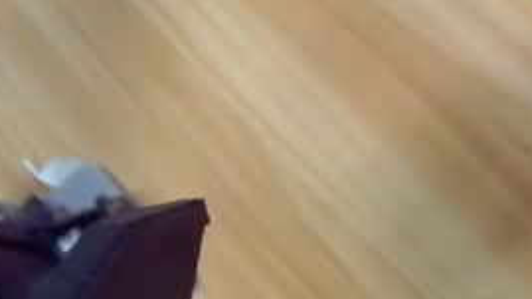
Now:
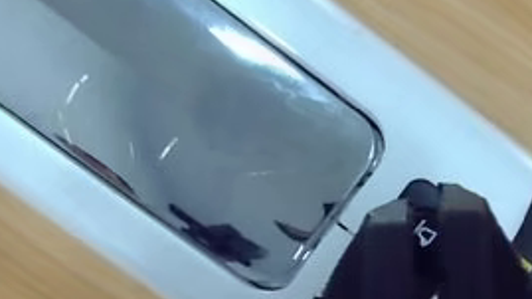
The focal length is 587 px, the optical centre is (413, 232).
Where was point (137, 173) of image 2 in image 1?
out of view
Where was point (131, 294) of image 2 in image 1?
[409, 14]
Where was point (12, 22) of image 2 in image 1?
out of view
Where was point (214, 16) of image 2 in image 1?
out of view
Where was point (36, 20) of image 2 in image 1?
out of view
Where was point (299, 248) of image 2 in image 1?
out of view
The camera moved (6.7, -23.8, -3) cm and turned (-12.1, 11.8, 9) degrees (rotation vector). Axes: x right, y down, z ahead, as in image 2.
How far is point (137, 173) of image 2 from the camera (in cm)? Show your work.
Match in image 1: out of view, so can't triangulate
Estimated depth ≈ 13.8 cm
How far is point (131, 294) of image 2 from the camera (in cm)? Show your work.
Match in image 1: (409, 14)
Lens distortion: small
Corrected for the turn = (409, 14) rotated by (12.1, -11.8, -9) degrees = (228, -137)
Shift in y = -137 - 294 = -431 px
Pixels from centre = -137 - 232 = -369 px
Depth = (focal length * move down - pixels from centre * move ahead) / shift = (587 * (-23.8) - (-369) * (-3)) / (-431) = (-13970.6 - 1107) / (-431) = -15077.6 / (-431) = 35.0 cm
